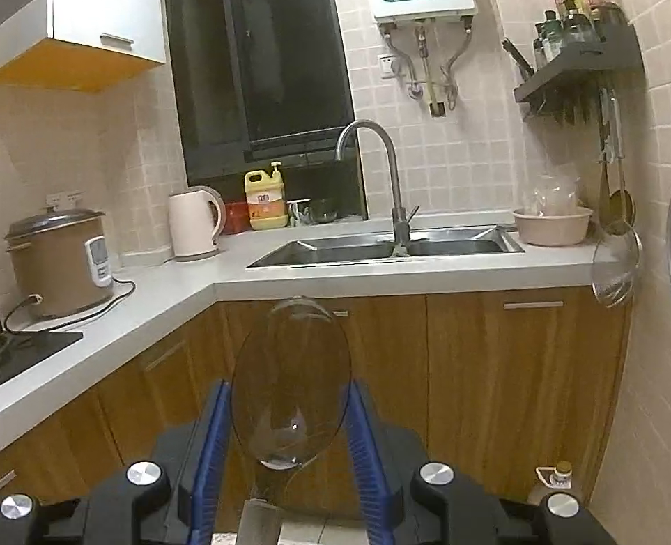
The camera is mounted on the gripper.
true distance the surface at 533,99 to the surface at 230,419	131.0 cm
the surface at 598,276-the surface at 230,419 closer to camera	the surface at 230,419
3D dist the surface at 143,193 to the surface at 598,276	170.2 cm
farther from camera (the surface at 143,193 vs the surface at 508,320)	the surface at 143,193
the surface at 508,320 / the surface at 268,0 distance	171.7 cm
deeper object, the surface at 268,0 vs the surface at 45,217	the surface at 268,0
